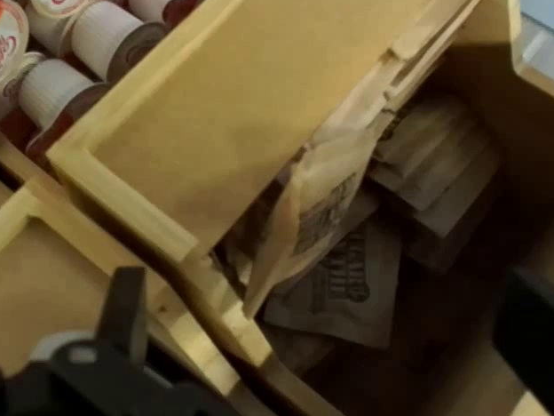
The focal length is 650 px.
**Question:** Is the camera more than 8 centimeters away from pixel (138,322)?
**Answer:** yes

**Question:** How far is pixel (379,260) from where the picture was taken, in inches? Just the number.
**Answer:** 11

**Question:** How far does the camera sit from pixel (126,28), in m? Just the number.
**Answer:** 0.25

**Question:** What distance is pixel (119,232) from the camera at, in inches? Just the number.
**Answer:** 7

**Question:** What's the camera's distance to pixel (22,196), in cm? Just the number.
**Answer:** 17

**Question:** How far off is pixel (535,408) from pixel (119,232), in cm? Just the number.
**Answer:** 11

